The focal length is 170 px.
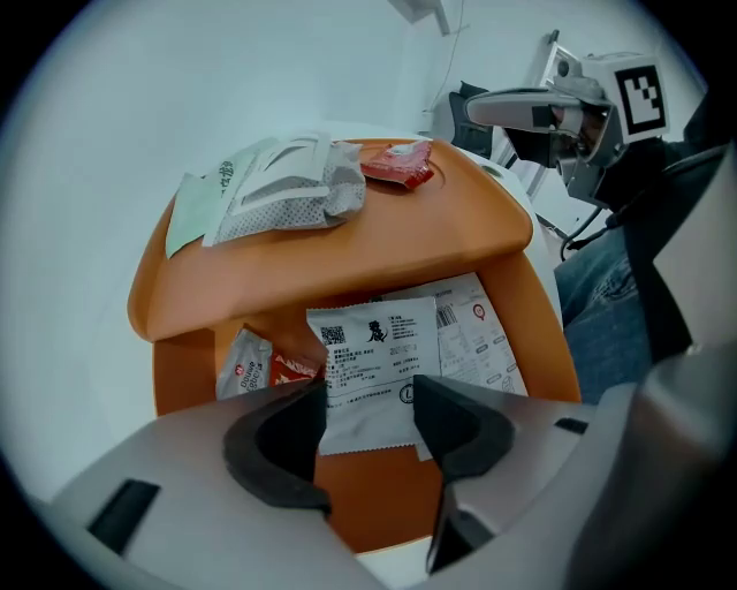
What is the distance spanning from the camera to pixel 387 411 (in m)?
0.092

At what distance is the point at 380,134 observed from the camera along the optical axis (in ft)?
1.069

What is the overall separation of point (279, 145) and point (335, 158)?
3.8 centimetres

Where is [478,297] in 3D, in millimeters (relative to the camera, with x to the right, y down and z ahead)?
(91, 3, 132)

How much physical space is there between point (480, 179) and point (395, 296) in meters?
0.116

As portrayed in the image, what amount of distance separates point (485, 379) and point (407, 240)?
0.371 feet

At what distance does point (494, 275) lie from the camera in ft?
0.414

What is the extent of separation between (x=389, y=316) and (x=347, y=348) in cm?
3.1

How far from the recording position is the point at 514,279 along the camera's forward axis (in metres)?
0.109

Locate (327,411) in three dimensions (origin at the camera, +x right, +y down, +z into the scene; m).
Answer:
(-0.026, 0.072, 0.092)

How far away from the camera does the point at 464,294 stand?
13.2cm

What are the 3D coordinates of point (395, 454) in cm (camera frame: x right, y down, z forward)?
(1.6, 10.2, 8.6)

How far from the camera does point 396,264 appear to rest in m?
0.076

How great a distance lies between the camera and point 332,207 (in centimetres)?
7.4

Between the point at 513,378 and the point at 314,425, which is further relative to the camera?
the point at 513,378

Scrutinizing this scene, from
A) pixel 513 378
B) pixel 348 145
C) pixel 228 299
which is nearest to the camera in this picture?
pixel 228 299

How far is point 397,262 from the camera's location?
0.077 metres

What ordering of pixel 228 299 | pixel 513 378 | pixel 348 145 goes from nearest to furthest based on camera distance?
1. pixel 228 299
2. pixel 348 145
3. pixel 513 378

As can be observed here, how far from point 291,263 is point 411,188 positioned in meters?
0.083

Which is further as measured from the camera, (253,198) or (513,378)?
(513,378)

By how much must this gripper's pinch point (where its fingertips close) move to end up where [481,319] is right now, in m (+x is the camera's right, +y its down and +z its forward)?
(0.081, -0.033, 0.014)

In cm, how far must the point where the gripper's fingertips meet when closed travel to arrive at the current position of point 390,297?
5.3

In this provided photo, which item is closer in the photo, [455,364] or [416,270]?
[416,270]

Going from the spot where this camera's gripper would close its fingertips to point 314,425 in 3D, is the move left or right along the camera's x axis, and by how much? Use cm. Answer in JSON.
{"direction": "left", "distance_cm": 3.6}

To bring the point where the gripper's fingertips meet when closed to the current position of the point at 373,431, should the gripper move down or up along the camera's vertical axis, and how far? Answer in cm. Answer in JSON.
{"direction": "down", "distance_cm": 2.9}

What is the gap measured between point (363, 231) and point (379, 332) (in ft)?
0.184

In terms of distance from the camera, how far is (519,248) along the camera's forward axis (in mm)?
94
